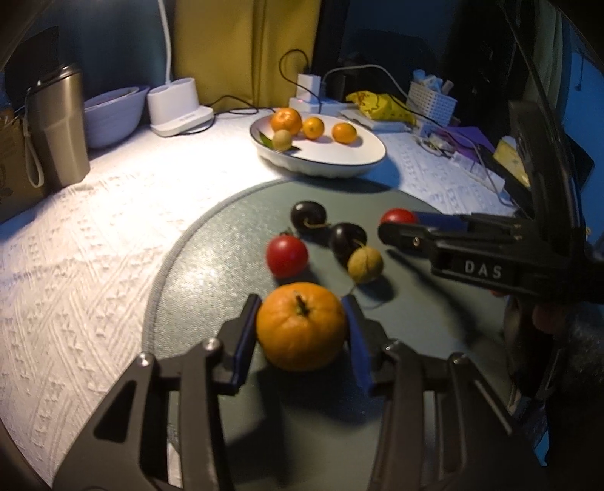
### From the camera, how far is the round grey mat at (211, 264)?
Close to 15.3 centimeters.

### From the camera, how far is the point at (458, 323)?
Close to 14.1 centimeters.

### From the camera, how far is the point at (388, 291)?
Close to 15.7 centimeters.

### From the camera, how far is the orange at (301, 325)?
Close to 8.8 centimeters.

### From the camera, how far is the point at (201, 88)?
Close to 33.6 centimeters.

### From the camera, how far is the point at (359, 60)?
Close to 43.9 centimeters.

